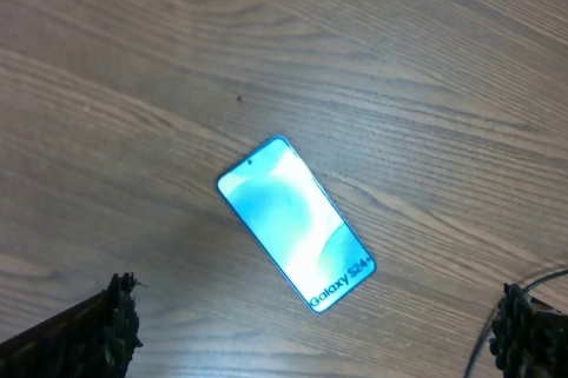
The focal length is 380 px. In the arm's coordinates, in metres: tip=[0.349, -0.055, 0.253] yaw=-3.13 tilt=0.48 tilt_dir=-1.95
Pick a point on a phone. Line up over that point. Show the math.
Phone: at (275, 194)
Going straight down, the gripper lands at: (265, 206)
Gap right in the picture ~ 0.008 m
Gap up in the picture ~ 0.011 m
Picture right, in the arm's axes = (cos(yaw), sin(yaw)) = (cos(-3.13), sin(-3.13)) = (-1.000, -0.012)
Picture up, in the arm's axes = (-sin(yaw), cos(yaw)) = (0.012, -1.000)
Move = gap right * picture right + gap up * picture up = 0.008 * (-1.000, -0.012) + 0.011 * (0.012, -1.000) = (-0.008, -0.011) m
Target = tip + move = (0.349, -0.055) + (-0.008, -0.011) = (0.341, -0.066) m
Length of the move = sqrt((-0.008)**2 + (-0.011)**2) = 0.014 m
Already lined up (within 0.02 m)? 0.014 < 0.02, so yes
